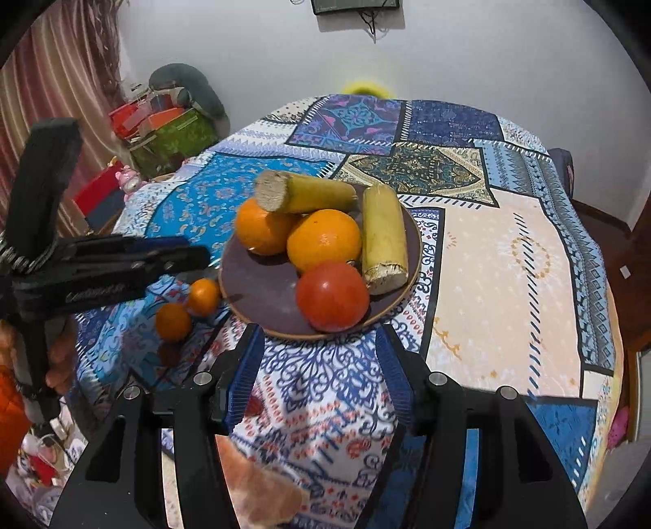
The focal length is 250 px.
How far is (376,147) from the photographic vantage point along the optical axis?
0.410m

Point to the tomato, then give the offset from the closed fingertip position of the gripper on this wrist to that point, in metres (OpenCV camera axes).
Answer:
(333, 295), offset (0.008, -0.020, 0.029)

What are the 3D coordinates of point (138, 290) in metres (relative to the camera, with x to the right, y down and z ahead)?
(-0.092, 0.011, 0.105)

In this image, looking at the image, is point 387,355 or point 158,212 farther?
point 158,212

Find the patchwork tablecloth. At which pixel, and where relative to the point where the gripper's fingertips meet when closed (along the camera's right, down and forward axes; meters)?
(501, 261), offset (0.180, -0.045, 0.072)

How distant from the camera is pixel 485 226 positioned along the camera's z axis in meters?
0.233

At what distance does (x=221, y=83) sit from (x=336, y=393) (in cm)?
169.0

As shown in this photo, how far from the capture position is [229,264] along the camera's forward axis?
0.246m

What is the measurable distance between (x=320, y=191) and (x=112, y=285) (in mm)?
174

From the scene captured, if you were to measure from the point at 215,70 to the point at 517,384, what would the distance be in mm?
1790

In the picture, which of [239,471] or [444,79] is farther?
[444,79]

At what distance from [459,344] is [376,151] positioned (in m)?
0.354

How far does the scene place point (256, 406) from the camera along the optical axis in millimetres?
162

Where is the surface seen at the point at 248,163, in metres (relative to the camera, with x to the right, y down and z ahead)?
(-0.124, -0.190, 0.411)

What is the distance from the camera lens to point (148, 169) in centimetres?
125.0

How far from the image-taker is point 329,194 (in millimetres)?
220

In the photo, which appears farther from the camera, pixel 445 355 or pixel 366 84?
pixel 366 84

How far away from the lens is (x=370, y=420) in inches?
5.81

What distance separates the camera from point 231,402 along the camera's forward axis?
0.224 ft
